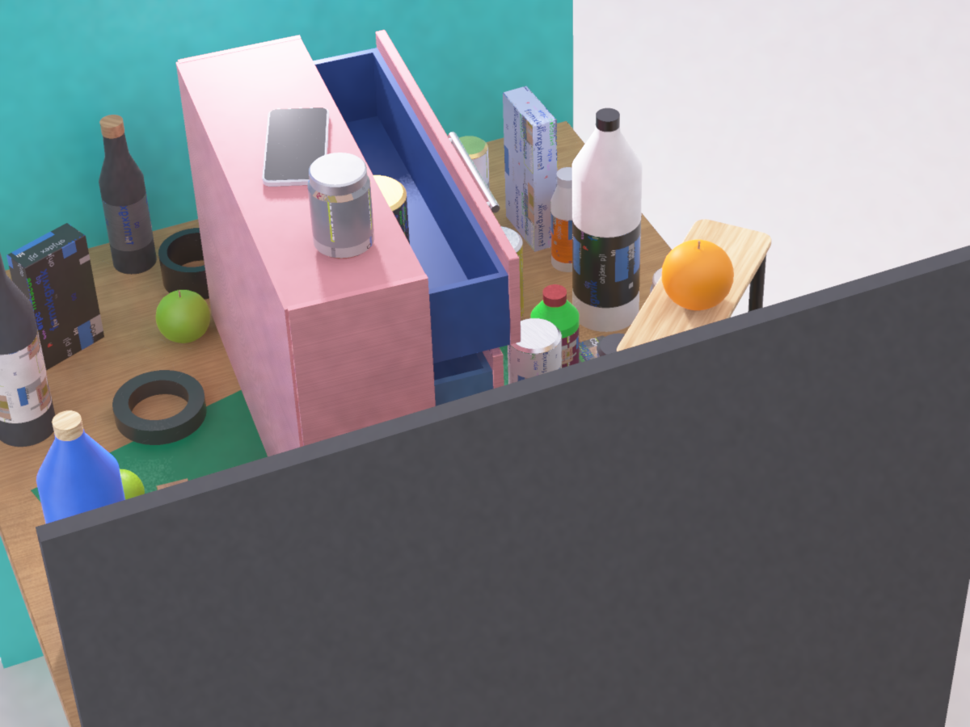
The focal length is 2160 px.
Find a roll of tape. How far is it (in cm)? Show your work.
Location: (165, 426)
Opposite edges: (114, 414), (204, 400)
Apparent span = √((204 − 114)² + (414 − 400)²) = 91 px
Actual span ≈ 11.3 cm
Distance = focal length × actual span / apparent span = 2160 × 11.3 / 91 = 268.2 cm
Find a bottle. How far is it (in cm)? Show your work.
Location: (606, 228)
Opposite edges: (572, 219), (640, 219)
Apparent span = 640 − 572 = 68 px
Actual span ≈ 8.6 cm
Distance = focal length × actual span / apparent span = 2160 × 8.6 / 68 = 273.2 cm
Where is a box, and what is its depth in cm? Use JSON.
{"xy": [59, 292], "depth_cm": 275.0}
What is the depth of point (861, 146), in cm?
443.6
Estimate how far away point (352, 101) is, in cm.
271.7
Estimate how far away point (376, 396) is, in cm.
236.1
